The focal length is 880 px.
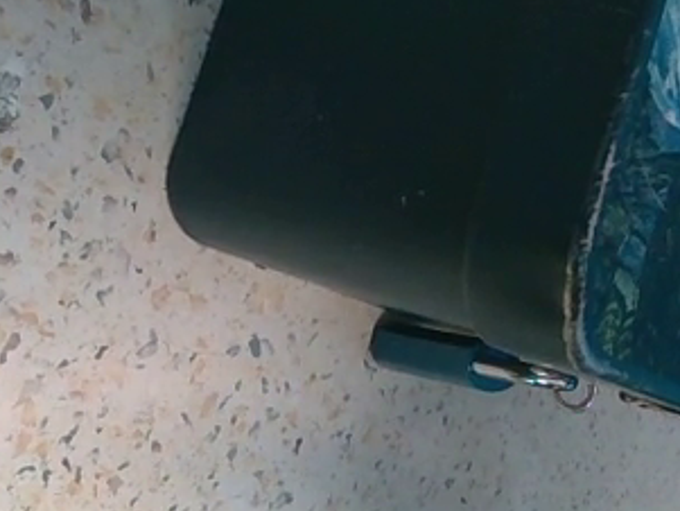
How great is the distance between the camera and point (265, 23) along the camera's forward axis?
140mm

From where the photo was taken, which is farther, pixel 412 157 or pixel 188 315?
pixel 188 315

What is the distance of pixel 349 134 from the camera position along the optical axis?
0.409 ft

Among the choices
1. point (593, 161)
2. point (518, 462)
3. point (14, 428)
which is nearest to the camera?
point (593, 161)

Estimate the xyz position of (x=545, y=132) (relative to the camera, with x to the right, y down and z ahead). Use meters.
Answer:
(0.024, -0.014, 0.105)

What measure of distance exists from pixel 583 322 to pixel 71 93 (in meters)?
0.08

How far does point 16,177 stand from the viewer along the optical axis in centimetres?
12.5

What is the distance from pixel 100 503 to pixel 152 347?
0.03 meters

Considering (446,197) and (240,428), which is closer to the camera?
(446,197)

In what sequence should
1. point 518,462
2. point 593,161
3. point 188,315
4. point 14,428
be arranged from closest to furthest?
1. point 593,161
2. point 14,428
3. point 188,315
4. point 518,462

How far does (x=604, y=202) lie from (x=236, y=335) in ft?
0.28

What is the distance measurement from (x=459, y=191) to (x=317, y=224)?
25 millimetres

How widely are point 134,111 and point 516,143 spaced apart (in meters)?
0.06

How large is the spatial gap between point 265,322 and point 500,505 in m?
0.14

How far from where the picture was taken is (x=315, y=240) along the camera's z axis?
12.9 cm

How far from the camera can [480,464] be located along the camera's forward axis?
0.847ft

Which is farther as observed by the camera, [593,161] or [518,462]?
[518,462]

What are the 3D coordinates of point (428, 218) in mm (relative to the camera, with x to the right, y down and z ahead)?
(11, -5, 115)

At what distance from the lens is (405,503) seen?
9.03 inches

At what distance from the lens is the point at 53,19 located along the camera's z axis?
12.4cm

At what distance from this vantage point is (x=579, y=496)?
32.3cm

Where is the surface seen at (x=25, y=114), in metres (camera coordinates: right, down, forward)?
(-0.045, -0.020, 0.124)

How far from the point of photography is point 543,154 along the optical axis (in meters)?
0.10
